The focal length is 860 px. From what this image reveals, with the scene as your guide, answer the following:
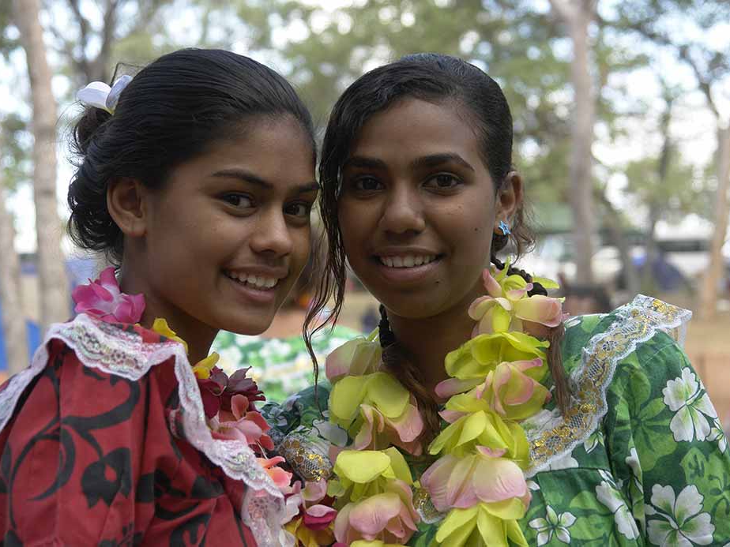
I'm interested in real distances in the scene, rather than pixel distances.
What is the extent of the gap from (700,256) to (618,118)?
16.4 m

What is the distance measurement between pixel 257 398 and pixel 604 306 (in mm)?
5423

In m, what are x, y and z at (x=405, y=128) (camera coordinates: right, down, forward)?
(0.09, -0.32, 1.90)

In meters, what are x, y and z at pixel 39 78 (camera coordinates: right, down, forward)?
(-2.16, -1.29, 5.68)

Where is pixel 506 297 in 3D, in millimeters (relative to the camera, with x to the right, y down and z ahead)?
(334, 56, 2043)

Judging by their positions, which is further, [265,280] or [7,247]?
[7,247]

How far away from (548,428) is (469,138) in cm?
66

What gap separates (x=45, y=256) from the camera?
582 cm

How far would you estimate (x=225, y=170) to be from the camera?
5.60 feet

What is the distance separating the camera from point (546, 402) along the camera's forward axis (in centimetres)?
193

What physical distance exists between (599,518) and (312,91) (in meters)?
17.8

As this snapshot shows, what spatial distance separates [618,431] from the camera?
178 cm

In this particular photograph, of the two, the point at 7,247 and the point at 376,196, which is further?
the point at 7,247

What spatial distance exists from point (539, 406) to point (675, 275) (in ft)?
94.4

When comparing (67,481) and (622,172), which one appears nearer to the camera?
(67,481)

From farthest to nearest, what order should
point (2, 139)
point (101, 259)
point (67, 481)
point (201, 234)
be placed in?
point (2, 139) → point (101, 259) → point (201, 234) → point (67, 481)

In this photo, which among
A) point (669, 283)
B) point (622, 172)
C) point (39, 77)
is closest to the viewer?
point (39, 77)

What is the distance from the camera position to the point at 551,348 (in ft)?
6.39

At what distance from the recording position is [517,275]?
2158mm

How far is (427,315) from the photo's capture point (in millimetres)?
1968

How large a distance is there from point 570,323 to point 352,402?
550 mm

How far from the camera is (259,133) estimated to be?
176cm

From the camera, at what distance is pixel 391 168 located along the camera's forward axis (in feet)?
6.25
